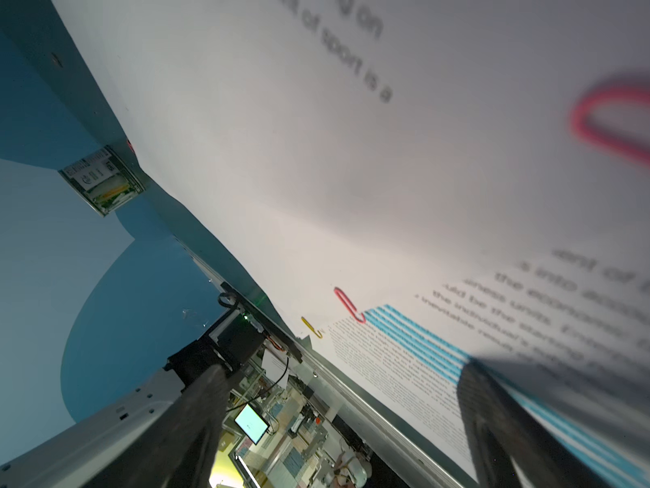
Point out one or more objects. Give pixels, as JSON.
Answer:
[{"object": "blue highlighter band", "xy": [410, 338]}, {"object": "yellow clip", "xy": [316, 333]}]

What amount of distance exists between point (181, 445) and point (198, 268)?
2.392ft

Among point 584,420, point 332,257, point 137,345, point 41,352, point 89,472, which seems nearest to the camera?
point 584,420

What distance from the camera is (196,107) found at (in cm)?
10.0

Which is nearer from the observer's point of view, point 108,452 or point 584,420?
point 584,420

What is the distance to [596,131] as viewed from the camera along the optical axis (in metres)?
0.034

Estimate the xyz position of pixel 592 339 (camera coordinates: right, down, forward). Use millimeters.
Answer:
(56, 19, 56)

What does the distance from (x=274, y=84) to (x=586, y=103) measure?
0.059m

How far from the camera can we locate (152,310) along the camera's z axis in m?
0.695

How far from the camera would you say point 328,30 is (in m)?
0.048

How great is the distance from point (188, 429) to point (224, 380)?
0.074 ft

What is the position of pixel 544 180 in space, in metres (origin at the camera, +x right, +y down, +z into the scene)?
(0.035, -0.010, 0.042)

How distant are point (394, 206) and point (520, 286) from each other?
3.2 cm

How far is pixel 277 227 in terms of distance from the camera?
5.15 inches

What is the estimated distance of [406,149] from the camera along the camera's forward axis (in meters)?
0.054

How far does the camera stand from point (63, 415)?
63.2 cm

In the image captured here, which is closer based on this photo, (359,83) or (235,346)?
(359,83)

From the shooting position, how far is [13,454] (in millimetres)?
591
